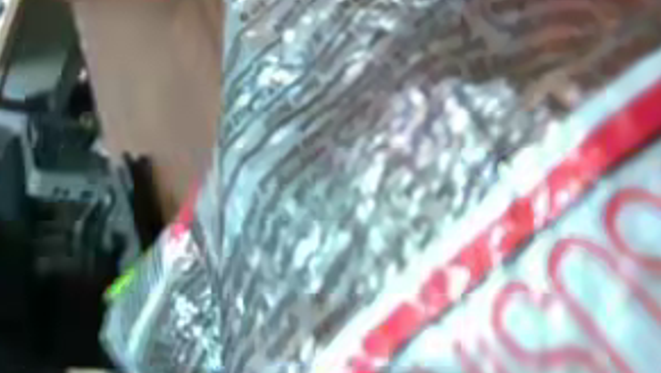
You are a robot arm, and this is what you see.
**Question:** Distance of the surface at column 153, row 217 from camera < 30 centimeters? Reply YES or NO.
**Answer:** NO

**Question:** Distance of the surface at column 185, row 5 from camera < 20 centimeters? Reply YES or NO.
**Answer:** NO

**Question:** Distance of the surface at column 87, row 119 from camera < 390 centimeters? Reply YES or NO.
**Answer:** YES

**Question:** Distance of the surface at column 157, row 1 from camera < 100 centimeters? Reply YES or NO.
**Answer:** YES

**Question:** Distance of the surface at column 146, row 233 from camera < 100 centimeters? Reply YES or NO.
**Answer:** YES

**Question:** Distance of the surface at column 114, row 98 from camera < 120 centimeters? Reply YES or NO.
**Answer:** YES

